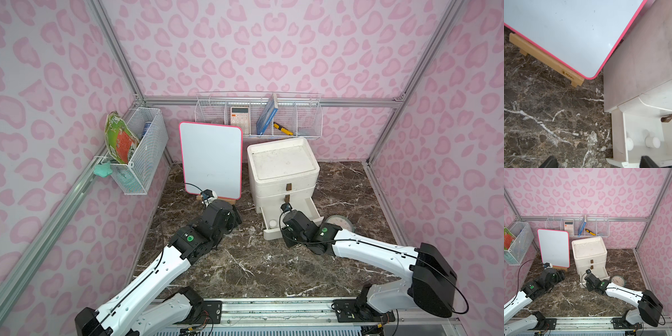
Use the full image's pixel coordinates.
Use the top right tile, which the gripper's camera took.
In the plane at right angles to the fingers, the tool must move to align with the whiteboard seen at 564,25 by 7.5 centimetres to the left and 11.1 centimetres up.
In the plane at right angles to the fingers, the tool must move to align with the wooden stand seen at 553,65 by 11.2 centimetres to the left and 3.1 centimetres up.
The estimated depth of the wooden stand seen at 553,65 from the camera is 27.7 centimetres.
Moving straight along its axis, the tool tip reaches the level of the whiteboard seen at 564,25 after 21.9 centimetres.
